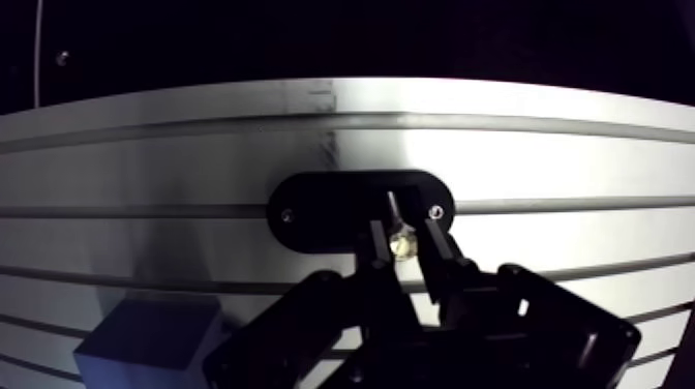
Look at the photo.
measured depth of the black plate at (331, 207) ... 21.6 centimetres
the point at (18, 197) range from camera ... 22.8 centimetres
distance camera to the point at (121, 211) ... 23.4 centimetres
the point at (639, 288) depth from viewpoint ... 23.7 centimetres
depth of the point at (300, 160) ... 21.9 centimetres
camera-to-point at (436, 196) distance ... 21.4 centimetres
